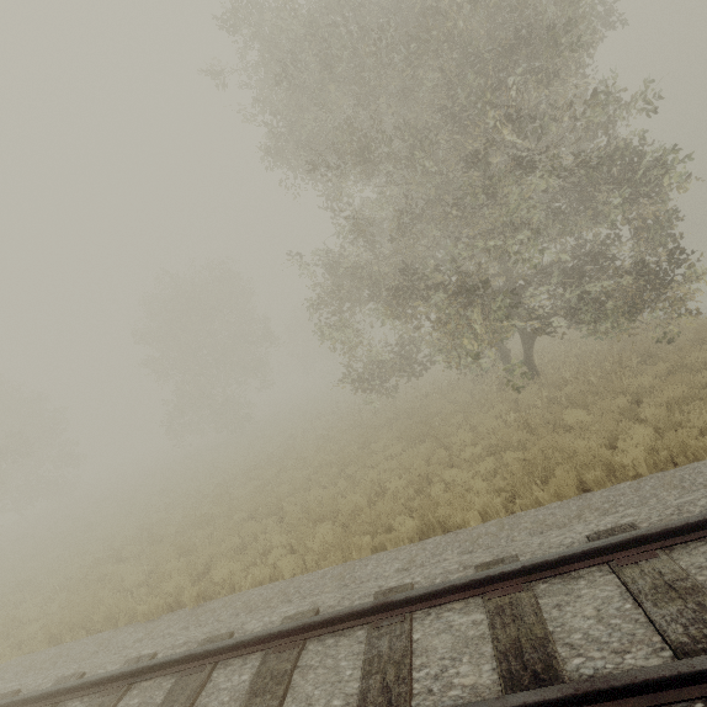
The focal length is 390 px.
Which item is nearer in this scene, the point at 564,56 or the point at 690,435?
the point at 690,435

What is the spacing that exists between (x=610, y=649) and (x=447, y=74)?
1155cm

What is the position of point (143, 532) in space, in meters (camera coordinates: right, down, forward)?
(-7.96, 6.82, 14.80)

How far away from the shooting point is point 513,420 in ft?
32.8

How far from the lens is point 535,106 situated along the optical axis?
395 inches

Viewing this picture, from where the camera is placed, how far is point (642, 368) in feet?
35.9

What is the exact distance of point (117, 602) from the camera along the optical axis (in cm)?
867

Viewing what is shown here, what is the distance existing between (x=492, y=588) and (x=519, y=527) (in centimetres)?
156

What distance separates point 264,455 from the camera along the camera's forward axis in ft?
65.4

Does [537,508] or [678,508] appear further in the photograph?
[537,508]

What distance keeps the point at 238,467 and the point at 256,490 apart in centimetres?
572

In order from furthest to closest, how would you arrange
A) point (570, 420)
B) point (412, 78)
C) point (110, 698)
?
point (412, 78) > point (570, 420) > point (110, 698)

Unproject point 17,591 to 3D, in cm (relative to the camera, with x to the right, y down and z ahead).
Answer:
(-1162, 828, 1349)

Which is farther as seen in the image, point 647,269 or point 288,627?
point 647,269

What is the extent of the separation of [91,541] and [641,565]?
66.3 feet

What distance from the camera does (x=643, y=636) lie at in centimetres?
334

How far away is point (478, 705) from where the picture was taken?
3.07m

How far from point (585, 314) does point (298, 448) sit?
524 inches

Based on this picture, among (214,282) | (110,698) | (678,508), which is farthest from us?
(214,282)

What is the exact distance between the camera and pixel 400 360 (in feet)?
54.1

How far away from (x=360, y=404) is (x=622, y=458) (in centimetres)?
1697

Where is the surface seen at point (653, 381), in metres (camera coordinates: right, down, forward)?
(7.27, 0.70, 9.56)
